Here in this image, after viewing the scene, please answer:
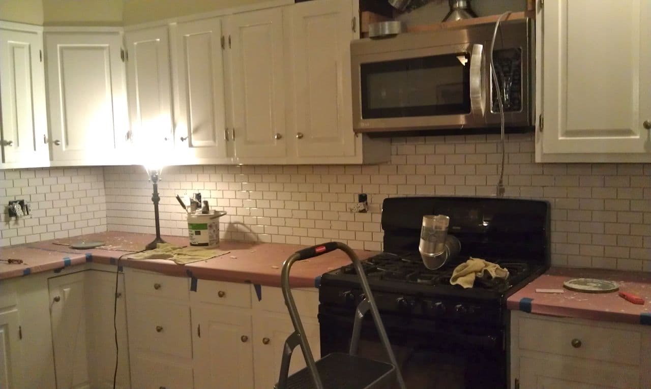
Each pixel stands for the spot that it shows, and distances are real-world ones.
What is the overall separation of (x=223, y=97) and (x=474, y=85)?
1477 mm

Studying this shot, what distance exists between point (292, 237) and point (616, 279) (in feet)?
5.79

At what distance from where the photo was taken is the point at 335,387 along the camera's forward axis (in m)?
2.03

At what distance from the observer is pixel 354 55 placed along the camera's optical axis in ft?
9.60

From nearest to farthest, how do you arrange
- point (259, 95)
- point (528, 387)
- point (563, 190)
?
point (528, 387)
point (563, 190)
point (259, 95)

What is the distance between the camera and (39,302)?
338cm

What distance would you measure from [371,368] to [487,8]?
1787 mm

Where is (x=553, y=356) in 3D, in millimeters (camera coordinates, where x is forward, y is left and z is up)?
(2252, -835, -595)

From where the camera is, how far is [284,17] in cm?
318

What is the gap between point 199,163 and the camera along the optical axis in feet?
11.8

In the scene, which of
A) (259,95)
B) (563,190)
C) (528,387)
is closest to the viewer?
(528,387)

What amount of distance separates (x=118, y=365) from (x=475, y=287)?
222cm

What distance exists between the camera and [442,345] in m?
2.37

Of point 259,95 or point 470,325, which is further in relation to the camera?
point 259,95

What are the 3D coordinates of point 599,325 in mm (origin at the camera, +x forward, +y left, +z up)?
(2160, -965, -460)

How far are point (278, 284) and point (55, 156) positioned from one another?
6.11 ft

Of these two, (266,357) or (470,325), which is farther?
(266,357)

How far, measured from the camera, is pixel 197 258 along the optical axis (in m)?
3.29

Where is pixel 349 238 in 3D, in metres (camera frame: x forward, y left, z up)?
(3.40, -0.13, -0.25)

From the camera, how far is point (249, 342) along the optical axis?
2998 millimetres

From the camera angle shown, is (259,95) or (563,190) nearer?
(563,190)

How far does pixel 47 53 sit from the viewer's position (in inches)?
148

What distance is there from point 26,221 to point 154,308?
126cm
